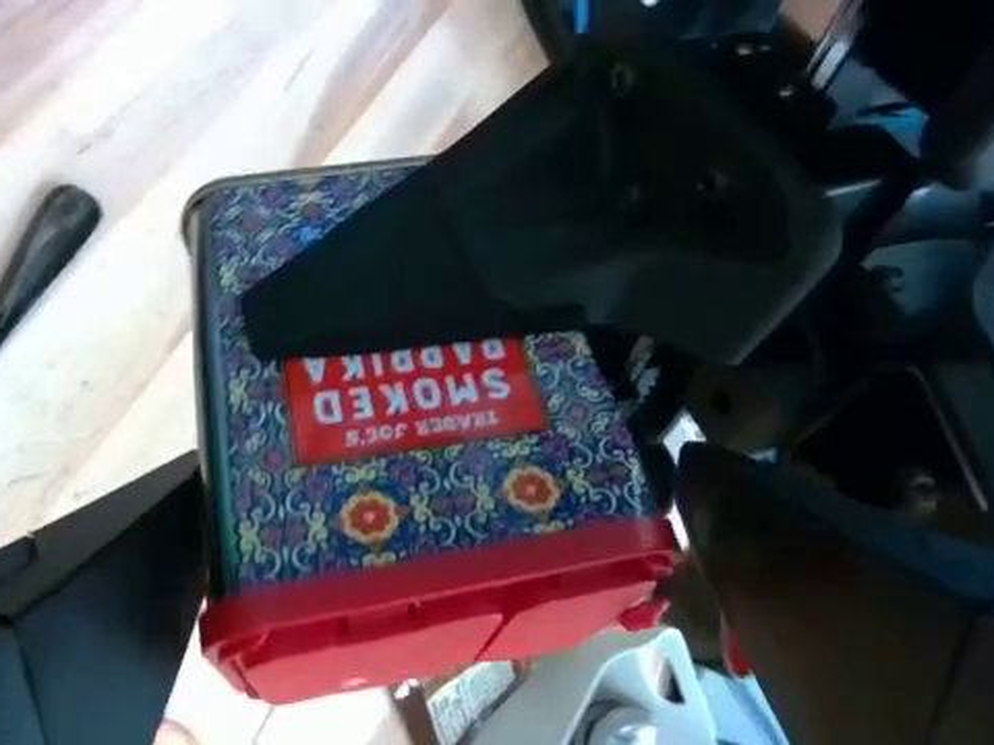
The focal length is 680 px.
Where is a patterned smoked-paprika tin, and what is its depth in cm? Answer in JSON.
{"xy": [442, 530], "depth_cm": 8.9}
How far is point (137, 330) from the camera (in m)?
0.254
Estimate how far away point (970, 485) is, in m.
0.104
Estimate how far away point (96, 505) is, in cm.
8.3
